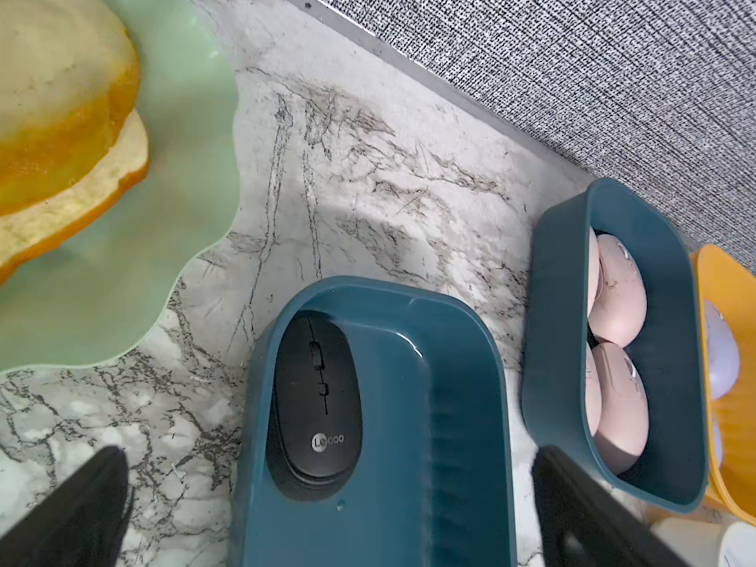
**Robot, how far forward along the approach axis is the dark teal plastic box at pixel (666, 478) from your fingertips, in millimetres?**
161 mm.

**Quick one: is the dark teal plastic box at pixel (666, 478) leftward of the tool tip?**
No.

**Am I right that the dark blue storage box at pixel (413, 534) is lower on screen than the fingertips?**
Yes.

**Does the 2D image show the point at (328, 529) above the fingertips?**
No.

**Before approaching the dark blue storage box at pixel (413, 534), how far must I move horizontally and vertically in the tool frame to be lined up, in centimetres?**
Right by 6.1 cm and down by 21.1 cm.

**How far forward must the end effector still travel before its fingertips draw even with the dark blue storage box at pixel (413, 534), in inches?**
4.1 in.

